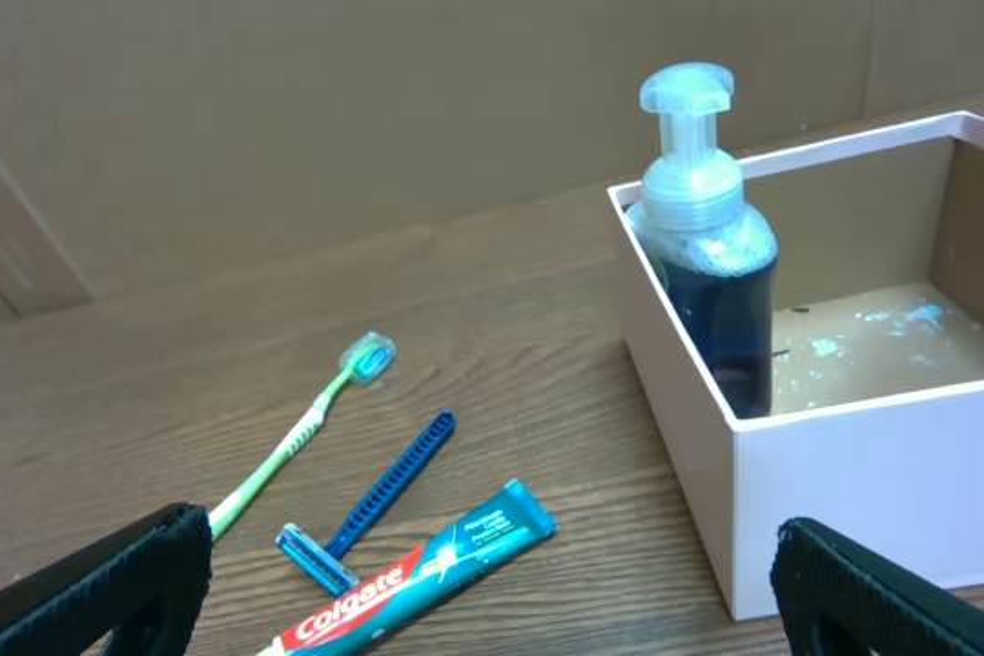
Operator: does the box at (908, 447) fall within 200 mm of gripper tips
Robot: Yes.
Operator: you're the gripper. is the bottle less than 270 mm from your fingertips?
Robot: Yes.
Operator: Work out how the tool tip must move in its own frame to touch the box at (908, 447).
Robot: Right: 125 mm, then down: 36 mm, then forward: 71 mm.
